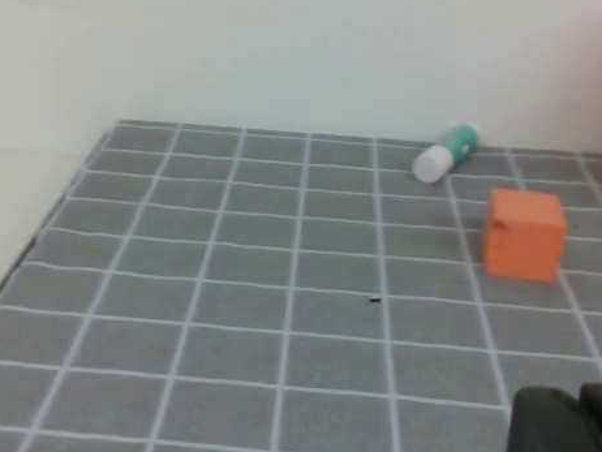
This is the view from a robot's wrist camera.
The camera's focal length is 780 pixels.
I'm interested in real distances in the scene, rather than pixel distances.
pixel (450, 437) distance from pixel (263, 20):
0.30 m.
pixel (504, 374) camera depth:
0.34 m.
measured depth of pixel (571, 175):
0.51 m.
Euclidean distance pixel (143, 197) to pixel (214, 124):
0.10 m.
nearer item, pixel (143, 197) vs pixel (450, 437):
Pixel (450, 437).
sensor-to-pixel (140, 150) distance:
0.52 m.
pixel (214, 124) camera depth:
0.54 m.
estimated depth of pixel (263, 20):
0.50 m.
